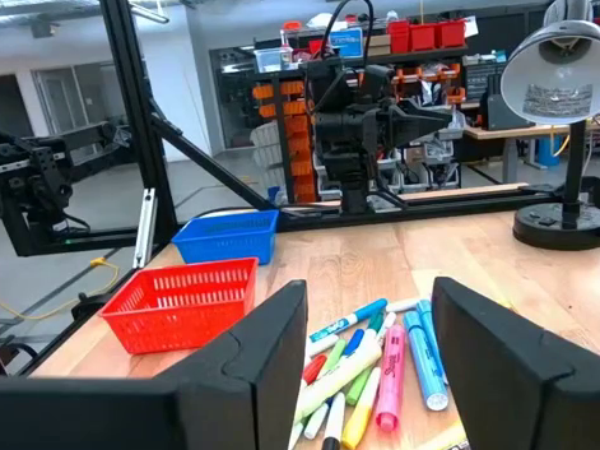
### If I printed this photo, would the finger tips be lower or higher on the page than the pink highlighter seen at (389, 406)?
Higher

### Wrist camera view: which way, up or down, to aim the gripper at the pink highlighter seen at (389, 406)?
Down

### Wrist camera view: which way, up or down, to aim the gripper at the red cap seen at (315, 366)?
Down

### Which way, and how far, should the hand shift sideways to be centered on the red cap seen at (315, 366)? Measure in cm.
Left by 2.2cm

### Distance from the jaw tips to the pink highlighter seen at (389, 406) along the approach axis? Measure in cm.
14.6cm

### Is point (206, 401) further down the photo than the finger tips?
Yes

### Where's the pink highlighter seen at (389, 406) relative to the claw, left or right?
Right

